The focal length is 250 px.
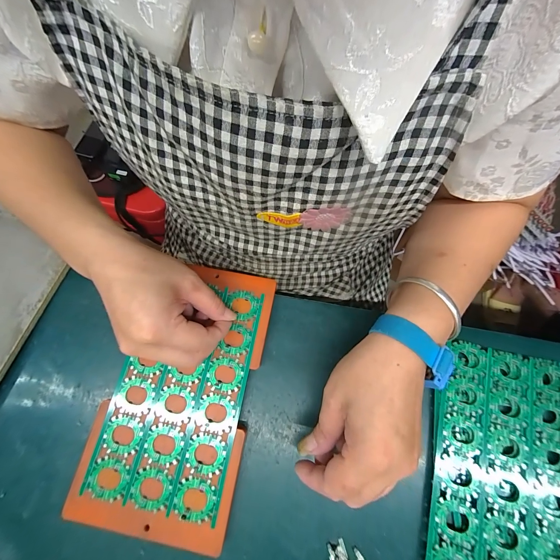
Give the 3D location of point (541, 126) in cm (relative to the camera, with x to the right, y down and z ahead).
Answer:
(16.7, -9.8, 16.3)

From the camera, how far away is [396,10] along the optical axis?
9.8 cm

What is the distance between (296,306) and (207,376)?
0.376ft

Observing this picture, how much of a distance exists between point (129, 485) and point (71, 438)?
7.8 cm

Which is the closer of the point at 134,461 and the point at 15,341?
the point at 134,461

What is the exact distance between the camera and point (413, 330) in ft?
0.627

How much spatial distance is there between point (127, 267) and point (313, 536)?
27.6 cm

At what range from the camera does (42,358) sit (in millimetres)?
267

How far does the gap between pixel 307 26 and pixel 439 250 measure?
20.1 cm

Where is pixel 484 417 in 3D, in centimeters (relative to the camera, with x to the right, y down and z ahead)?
(19.2, 12.9, 23.8)

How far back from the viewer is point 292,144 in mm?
137

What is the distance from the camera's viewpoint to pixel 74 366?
265 mm

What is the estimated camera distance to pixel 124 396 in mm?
241

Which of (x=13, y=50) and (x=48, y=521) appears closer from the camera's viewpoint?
(x=13, y=50)

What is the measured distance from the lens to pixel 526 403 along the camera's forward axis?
0.240 m

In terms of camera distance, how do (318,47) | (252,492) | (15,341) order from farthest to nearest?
(15,341), (252,492), (318,47)

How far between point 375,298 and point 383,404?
24.8 cm

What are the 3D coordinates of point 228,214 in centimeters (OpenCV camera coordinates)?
(-4.3, -5.5, 21.3)

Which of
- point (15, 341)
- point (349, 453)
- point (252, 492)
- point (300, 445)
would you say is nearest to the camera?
point (349, 453)

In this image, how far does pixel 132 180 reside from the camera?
0.621m

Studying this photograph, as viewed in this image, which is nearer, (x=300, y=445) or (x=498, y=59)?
(x=498, y=59)

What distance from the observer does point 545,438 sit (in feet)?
0.765

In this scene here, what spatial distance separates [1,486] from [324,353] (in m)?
0.324
